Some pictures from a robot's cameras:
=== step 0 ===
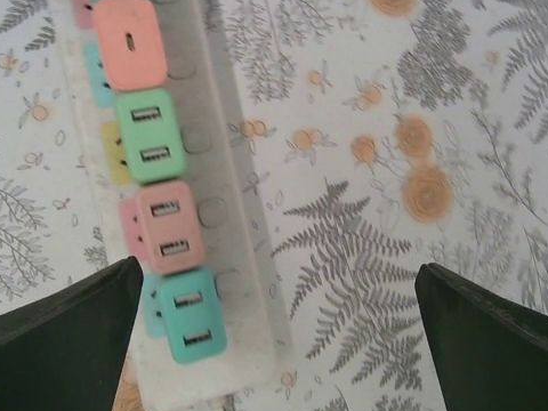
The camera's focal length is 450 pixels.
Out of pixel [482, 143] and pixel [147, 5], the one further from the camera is pixel [482, 143].
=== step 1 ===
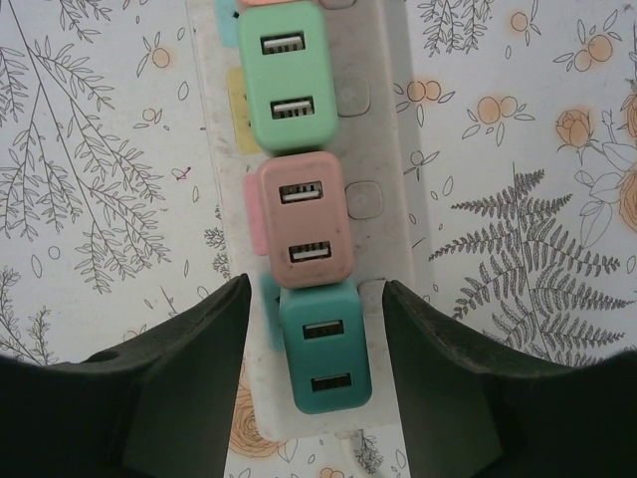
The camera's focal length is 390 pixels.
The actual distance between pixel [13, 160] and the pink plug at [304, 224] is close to 15.9 cm.
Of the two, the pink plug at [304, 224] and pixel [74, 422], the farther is the pink plug at [304, 224].
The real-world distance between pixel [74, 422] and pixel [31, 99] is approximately 18.9 cm.
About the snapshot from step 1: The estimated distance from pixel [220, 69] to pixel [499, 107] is 13.1 cm.
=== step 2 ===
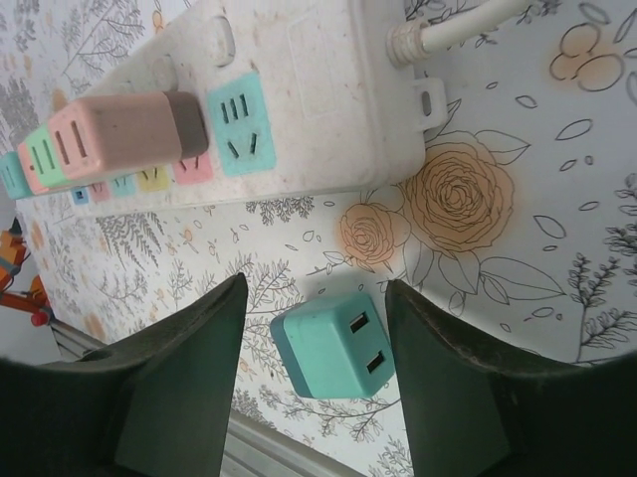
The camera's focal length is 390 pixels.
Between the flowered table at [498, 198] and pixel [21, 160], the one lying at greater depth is pixel [21, 160].
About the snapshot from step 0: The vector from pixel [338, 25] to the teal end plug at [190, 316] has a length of 21.6 cm.
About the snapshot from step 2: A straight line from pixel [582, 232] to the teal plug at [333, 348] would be 9.5 cm long.
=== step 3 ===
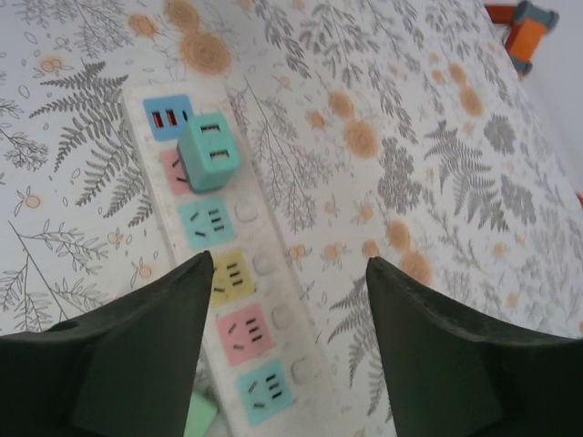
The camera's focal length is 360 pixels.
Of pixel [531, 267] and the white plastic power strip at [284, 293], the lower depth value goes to the white plastic power strip at [284, 293].
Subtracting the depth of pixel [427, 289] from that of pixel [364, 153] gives 26.7 cm.
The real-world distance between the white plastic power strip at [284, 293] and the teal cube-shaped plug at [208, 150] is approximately 11.9 cm.
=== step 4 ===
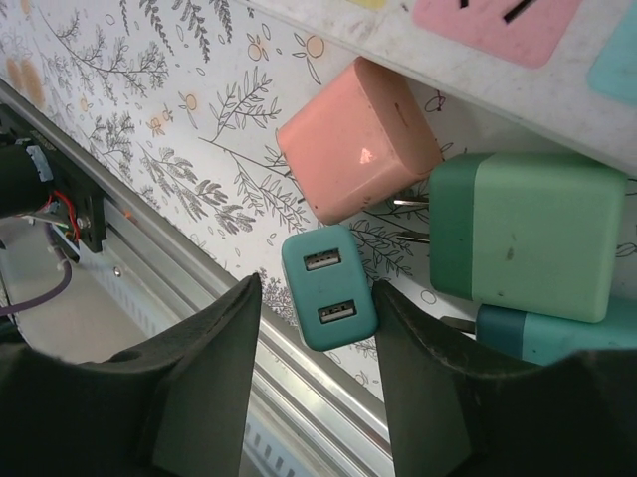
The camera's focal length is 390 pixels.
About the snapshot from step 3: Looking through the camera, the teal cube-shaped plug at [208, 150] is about 22.3 cm away.
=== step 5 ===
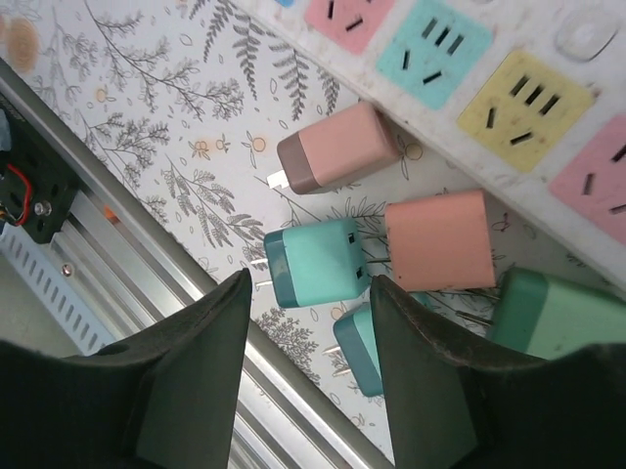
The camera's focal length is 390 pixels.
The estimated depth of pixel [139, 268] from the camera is 27.7 cm.
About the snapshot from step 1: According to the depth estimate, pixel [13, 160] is 18.3 cm from the camera.
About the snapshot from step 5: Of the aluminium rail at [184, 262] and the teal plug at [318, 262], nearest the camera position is the teal plug.
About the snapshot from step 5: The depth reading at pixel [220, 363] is 10.0 cm.
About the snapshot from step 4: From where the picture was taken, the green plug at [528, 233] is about 9.8 cm away.
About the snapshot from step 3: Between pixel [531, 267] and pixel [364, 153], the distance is 26.2 cm.
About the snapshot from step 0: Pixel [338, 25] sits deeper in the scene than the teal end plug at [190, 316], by 10.2 cm.
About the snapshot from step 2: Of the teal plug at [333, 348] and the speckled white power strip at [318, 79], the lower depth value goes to the speckled white power strip.
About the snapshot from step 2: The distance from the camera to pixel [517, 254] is 12.4 cm.
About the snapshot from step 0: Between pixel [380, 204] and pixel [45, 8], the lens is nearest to pixel [45, 8].
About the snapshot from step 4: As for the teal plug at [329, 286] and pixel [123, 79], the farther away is pixel [123, 79].
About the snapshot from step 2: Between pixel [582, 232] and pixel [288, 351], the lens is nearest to pixel [582, 232].
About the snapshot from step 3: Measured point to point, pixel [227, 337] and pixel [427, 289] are 17.6 cm apart.
